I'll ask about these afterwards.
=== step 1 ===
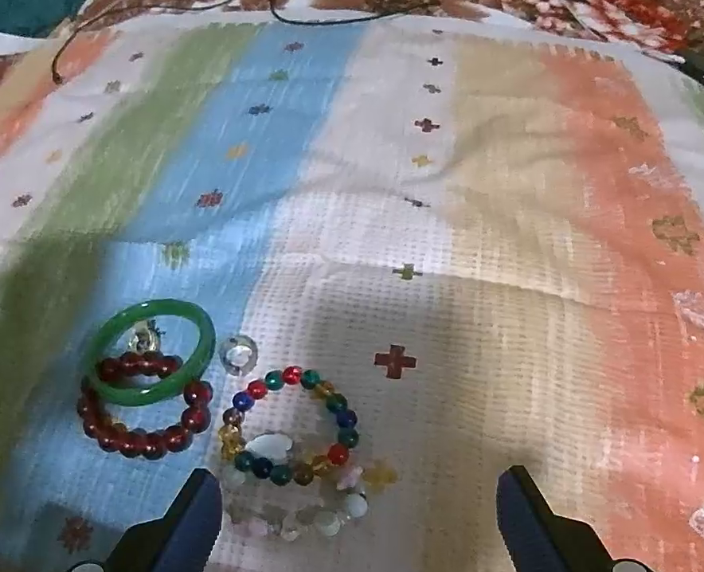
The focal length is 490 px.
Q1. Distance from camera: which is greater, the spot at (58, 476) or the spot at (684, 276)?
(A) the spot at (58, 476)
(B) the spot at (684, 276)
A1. B

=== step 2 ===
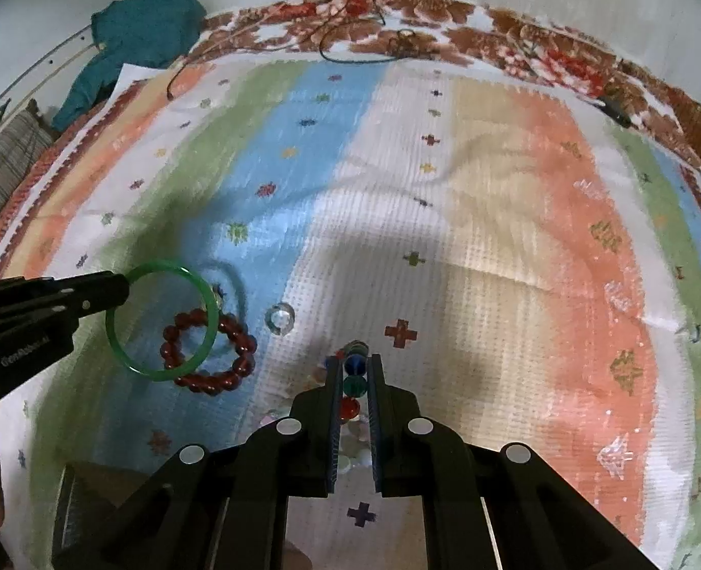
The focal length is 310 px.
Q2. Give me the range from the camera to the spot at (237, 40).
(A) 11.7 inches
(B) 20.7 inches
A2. B

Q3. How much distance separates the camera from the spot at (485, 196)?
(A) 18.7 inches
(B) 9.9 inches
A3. B

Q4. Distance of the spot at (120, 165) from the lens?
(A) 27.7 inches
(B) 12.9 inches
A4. B

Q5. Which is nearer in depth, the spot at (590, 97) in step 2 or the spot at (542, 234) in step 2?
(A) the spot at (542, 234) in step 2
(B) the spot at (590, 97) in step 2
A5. A

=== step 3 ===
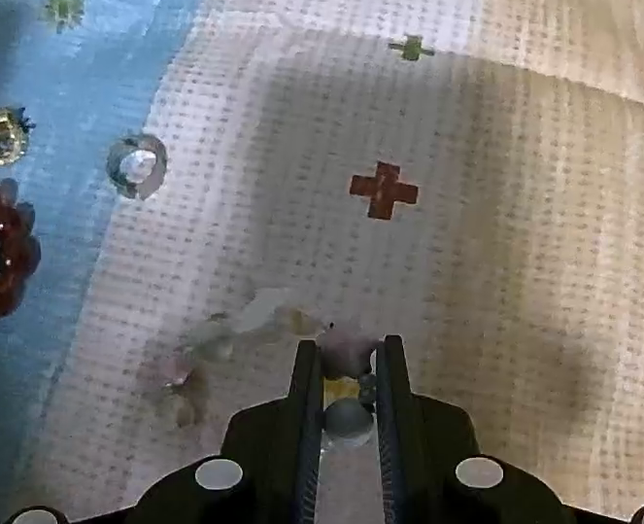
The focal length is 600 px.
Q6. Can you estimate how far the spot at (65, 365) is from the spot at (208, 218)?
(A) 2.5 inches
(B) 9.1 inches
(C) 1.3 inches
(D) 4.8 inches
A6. A

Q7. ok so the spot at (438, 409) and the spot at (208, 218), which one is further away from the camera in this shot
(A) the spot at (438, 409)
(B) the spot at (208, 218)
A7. B

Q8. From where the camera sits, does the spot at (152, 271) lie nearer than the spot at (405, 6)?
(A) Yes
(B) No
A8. A

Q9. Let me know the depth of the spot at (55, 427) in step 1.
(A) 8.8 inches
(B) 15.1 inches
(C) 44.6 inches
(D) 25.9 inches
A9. A

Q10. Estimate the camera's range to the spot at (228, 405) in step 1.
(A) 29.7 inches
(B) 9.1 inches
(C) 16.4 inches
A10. B

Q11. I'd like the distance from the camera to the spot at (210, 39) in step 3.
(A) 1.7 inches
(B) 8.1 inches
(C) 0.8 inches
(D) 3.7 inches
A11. B

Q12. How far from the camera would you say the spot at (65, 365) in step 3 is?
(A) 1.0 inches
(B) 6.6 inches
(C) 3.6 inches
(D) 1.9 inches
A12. B

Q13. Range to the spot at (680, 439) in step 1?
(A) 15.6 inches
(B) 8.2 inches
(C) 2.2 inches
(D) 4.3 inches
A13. B

